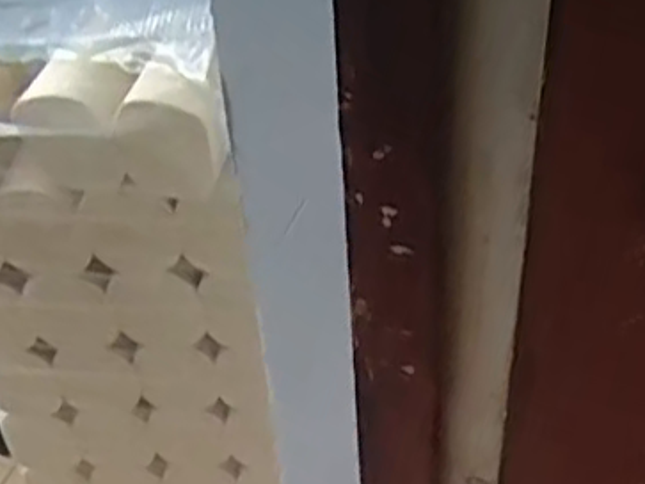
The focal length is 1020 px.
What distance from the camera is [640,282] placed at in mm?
432

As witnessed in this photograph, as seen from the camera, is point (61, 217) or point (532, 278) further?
point (61, 217)

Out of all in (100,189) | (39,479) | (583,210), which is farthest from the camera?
(39,479)

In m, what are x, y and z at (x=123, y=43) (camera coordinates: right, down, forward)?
(-0.150, -0.149, 0.780)

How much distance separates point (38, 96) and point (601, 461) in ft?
1.513

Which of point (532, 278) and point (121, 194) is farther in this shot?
point (121, 194)

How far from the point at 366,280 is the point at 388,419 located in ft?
0.382

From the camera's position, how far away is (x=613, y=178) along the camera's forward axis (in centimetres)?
40.1

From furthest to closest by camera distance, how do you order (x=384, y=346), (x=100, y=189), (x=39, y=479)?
(x=39, y=479) > (x=100, y=189) > (x=384, y=346)

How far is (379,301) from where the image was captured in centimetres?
55.4

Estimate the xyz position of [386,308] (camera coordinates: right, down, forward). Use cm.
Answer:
(3.5, 3.6, 55.5)

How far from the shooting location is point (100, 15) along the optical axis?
81.1cm

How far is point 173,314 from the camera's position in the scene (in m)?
0.880

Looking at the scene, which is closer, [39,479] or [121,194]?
[121,194]

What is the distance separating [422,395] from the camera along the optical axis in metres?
0.602

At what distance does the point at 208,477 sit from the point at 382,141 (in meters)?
0.642

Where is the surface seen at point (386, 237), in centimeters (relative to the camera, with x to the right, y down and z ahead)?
(3.3, -0.2, 52.3)

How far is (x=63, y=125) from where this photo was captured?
75.0 cm

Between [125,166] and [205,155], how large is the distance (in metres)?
0.067

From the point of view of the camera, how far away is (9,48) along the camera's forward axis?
0.801 metres

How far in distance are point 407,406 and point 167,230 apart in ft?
0.959

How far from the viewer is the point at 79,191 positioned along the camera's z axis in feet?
2.615

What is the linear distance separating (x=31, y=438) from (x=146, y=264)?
0.276 meters
